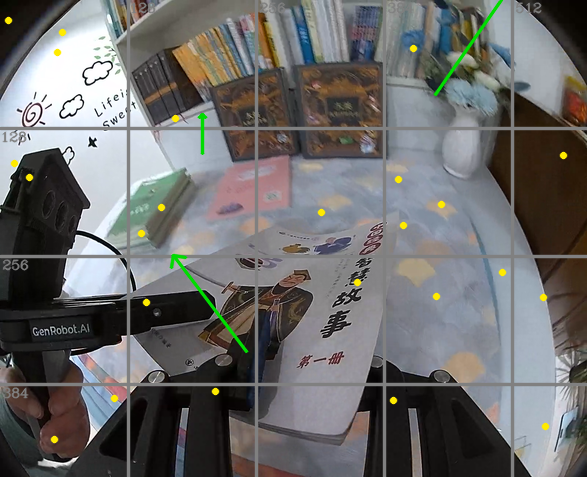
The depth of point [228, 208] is 17.1 inches.
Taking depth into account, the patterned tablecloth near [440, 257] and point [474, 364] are 6.1 inches apart.
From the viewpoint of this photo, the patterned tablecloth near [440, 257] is 10.8 inches away.
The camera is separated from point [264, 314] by 4.4 inches.
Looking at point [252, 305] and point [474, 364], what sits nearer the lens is point [252, 305].
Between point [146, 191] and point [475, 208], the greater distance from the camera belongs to point [146, 191].
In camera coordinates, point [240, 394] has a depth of 2.5 inches.
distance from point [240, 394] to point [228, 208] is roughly 16.4 inches
